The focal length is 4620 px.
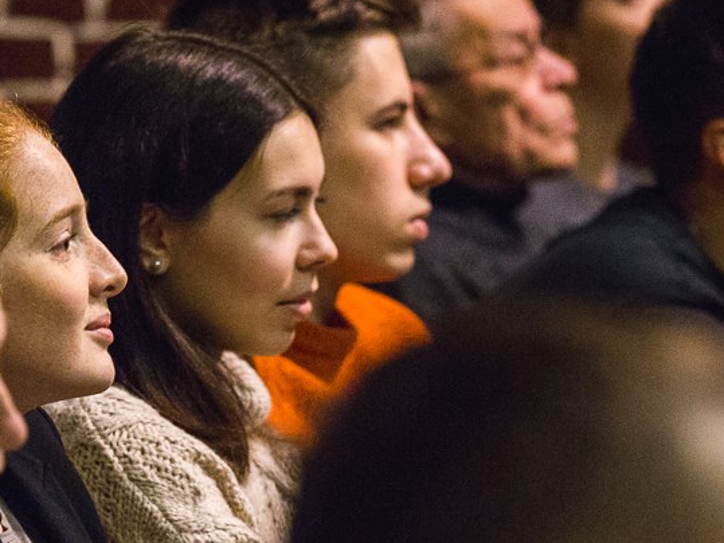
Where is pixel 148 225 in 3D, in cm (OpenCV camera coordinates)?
(-22, -5, 484)

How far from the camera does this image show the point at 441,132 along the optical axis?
7.19 metres

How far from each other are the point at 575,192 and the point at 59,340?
3798 millimetres

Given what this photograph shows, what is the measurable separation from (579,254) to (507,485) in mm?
4251

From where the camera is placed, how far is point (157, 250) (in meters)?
4.85

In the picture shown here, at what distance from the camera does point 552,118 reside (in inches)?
287

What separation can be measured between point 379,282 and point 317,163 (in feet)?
4.84

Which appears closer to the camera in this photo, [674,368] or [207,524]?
[674,368]

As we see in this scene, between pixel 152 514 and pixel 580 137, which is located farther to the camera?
pixel 580 137

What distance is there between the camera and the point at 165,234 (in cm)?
485

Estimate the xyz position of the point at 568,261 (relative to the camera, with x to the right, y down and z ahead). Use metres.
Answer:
(0.28, -0.01, 6.17)

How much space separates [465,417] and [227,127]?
283 centimetres

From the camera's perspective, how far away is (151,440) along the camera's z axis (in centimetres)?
455

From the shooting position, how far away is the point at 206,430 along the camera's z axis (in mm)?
4698

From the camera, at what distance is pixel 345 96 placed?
5.64 meters

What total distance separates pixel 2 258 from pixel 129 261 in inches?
28.0

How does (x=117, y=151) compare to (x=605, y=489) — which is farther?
(x=117, y=151)

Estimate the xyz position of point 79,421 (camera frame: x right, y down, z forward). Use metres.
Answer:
(-0.28, 0.15, 4.60)

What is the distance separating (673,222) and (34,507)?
7.93 ft

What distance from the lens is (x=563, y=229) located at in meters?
7.51

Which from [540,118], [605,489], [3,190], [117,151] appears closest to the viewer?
[605,489]

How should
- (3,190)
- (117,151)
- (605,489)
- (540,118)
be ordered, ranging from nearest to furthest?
(605,489), (3,190), (117,151), (540,118)

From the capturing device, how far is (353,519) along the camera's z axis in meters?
2.02
